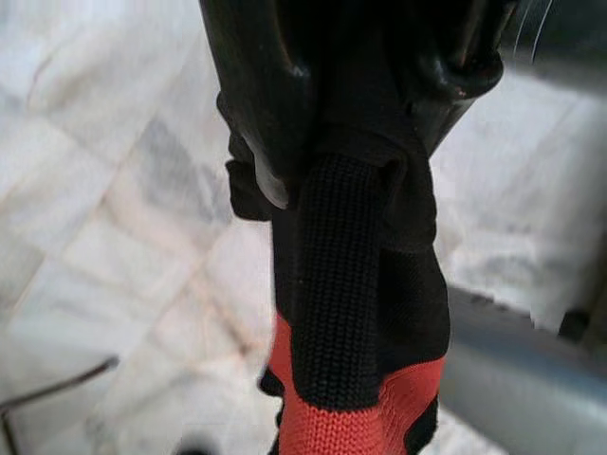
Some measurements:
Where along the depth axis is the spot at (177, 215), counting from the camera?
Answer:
32.2in
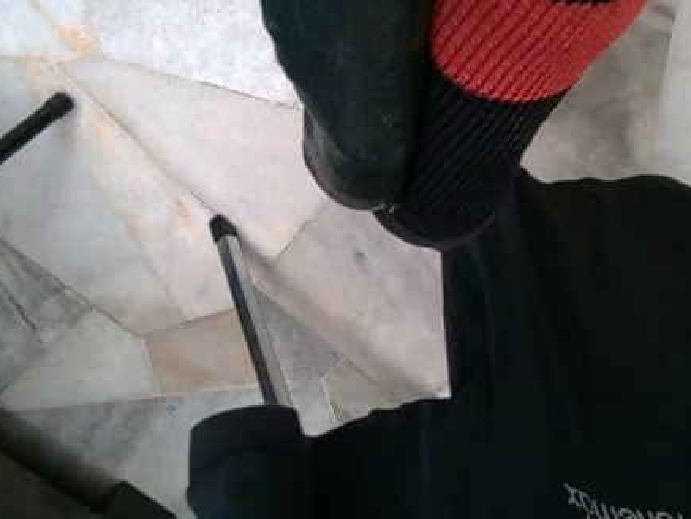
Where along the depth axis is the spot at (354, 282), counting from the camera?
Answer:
32.2in
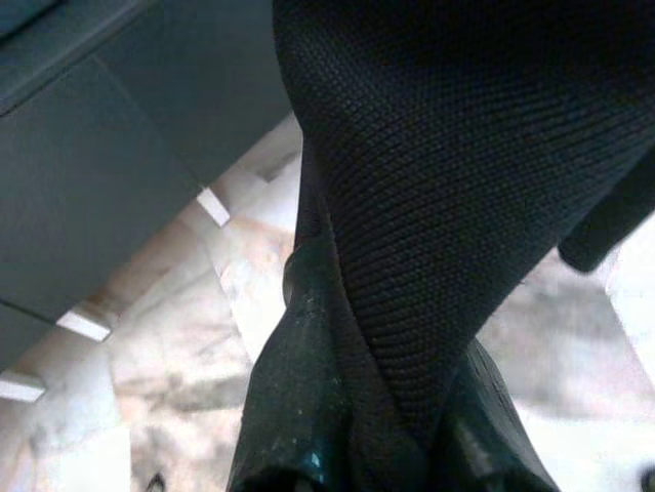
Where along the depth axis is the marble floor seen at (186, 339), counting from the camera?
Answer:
35.4in
